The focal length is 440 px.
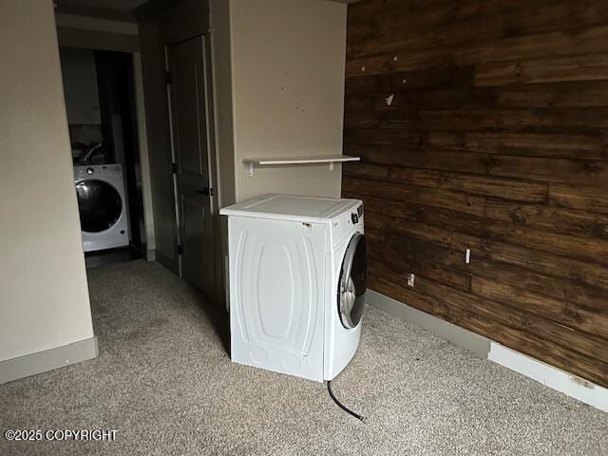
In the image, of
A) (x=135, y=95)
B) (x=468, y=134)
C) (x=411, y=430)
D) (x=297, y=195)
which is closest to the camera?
(x=411, y=430)

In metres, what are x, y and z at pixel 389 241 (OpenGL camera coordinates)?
(0.61, -0.10, -3.16)

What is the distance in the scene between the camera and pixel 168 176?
387 cm

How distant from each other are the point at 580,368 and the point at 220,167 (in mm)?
2398

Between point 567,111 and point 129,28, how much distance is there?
351 centimetres

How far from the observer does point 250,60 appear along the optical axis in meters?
2.77

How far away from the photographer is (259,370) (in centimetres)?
250

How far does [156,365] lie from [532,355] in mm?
2116

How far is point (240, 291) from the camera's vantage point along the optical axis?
246 cm

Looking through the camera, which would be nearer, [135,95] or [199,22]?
[199,22]

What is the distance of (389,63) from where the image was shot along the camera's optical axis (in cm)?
296

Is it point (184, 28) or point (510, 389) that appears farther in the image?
point (184, 28)

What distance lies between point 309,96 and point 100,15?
79.1 inches

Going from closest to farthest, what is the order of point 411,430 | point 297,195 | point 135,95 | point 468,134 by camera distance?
point 411,430
point 468,134
point 297,195
point 135,95

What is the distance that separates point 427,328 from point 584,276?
3.51ft

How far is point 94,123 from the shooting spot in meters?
5.17

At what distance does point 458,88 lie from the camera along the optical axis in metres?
2.59

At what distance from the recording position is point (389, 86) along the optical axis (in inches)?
117

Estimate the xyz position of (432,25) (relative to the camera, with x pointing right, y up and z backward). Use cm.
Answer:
(77, 122, -267)

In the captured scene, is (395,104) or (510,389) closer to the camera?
(510,389)

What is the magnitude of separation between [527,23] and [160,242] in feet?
11.4

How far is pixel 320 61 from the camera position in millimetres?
3111

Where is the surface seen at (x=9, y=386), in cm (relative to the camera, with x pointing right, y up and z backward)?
(-155, -83, -233)
